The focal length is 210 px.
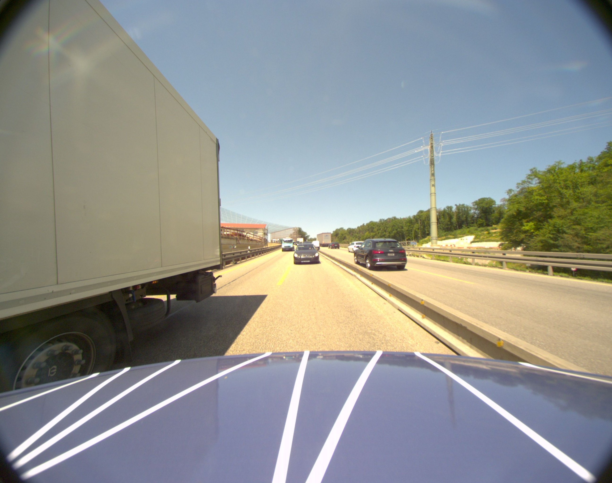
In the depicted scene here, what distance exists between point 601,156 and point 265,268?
74.7 meters

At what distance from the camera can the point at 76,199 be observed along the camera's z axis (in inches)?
74.6

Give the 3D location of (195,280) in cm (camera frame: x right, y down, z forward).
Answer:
(-199, 66, 383)

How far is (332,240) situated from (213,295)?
55630 millimetres

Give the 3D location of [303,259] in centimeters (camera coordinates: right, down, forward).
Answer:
(-24, 107, 1454)

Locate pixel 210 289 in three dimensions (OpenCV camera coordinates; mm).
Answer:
(-2133, 1017, 4754)

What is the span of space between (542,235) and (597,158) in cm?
2455

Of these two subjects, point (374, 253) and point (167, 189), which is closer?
point (167, 189)

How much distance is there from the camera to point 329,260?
17.8 metres

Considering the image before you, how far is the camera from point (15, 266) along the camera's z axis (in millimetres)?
1481

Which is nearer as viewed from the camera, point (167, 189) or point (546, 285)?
point (167, 189)

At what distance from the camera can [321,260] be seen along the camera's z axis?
18.6m

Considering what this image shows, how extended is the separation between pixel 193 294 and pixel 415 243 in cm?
2001

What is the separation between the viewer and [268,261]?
18728 millimetres

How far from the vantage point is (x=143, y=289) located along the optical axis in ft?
8.56

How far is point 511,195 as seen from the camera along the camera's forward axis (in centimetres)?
5829

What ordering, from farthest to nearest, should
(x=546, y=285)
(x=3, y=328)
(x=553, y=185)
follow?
(x=553, y=185)
(x=546, y=285)
(x=3, y=328)

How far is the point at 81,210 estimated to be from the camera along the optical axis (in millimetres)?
1934

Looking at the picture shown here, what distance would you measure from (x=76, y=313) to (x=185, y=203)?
2.20 metres

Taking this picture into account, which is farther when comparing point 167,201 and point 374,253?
point 374,253

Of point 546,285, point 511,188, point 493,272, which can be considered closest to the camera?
point 546,285

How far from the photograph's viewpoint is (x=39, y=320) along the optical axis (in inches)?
61.8

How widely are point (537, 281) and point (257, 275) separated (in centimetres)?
1152
